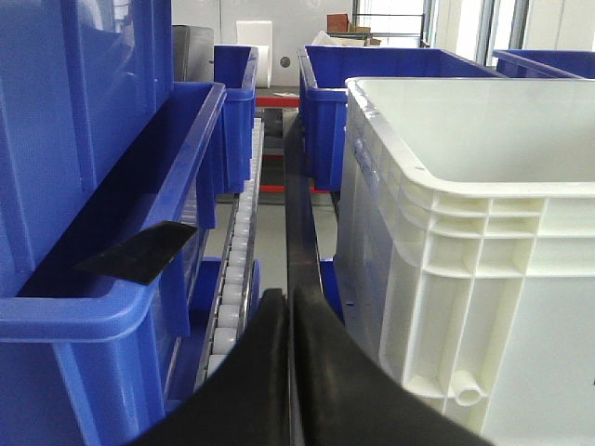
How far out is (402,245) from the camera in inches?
10.42

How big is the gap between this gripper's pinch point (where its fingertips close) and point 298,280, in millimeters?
368

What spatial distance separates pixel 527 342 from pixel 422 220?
0.107 meters

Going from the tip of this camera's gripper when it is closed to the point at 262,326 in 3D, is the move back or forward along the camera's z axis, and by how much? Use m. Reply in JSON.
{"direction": "back", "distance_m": 0.025}

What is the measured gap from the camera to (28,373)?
239mm

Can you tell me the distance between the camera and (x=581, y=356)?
27.9 cm

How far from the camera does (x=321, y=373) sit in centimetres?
7.9

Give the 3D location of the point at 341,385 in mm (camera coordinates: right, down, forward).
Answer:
(9, 29, 75)

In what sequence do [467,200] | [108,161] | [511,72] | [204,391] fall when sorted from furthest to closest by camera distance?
[511,72] → [108,161] → [467,200] → [204,391]

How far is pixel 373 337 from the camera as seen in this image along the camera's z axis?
39.1 cm

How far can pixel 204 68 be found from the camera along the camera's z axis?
88.9cm

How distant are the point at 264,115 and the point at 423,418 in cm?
109.3

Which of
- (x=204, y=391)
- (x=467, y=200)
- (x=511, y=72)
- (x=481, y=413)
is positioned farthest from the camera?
(x=511, y=72)

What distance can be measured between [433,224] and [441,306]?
0.053 meters

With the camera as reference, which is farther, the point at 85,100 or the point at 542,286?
the point at 85,100

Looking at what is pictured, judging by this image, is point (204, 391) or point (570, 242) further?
point (570, 242)

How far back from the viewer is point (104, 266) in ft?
0.824

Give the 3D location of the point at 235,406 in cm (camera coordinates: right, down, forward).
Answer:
(-0.7, 3.0, 6.9)

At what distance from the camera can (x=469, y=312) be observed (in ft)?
0.846

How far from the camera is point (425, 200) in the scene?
23.2 centimetres

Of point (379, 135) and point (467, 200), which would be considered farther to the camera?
point (379, 135)

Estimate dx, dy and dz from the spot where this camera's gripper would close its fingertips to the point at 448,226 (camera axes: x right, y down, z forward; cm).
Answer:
(8.3, -1.9, 11.3)

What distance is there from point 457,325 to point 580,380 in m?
0.103

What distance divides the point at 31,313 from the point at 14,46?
133 mm

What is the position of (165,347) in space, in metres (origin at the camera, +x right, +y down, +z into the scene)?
(-0.095, 0.116, 0.374)

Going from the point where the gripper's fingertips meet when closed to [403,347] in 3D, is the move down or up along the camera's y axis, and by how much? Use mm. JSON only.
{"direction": "down", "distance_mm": 55}

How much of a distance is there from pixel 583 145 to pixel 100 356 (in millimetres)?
521
